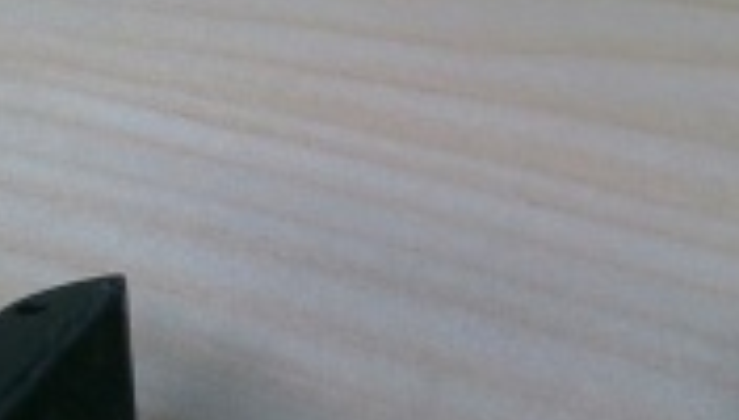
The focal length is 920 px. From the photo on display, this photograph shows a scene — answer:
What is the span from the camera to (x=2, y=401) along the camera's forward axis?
0.07m

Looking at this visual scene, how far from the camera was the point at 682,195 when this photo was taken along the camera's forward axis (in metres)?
0.12

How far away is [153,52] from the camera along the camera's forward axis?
133mm

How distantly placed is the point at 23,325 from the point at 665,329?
72mm

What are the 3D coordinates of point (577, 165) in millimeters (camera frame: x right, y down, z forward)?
(28, -6, 121)

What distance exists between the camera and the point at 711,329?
4.23 inches

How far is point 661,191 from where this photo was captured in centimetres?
11.8

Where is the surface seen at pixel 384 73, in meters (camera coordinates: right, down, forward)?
(0.002, -0.019, 0.130)

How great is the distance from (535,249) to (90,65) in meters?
0.07

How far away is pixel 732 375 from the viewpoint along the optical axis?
0.341 ft

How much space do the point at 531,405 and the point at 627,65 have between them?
0.176 ft

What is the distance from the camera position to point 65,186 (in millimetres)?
121

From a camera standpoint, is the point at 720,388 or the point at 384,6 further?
the point at 384,6

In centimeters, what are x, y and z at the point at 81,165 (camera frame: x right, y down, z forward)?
(-3.8, -0.6, 12.3)

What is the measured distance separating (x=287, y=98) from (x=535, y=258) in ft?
0.14

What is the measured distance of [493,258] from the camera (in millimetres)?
113

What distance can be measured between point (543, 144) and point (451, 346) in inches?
1.27

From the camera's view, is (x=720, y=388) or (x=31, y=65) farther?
(x=31, y=65)

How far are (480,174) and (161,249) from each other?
0.138 ft

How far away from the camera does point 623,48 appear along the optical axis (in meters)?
0.13

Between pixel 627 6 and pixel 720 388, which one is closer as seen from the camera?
pixel 720 388
